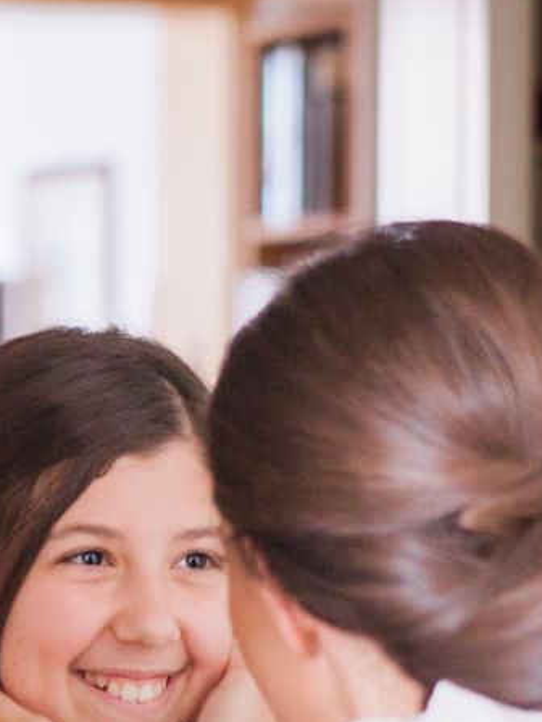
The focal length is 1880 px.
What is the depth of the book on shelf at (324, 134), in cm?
414.1
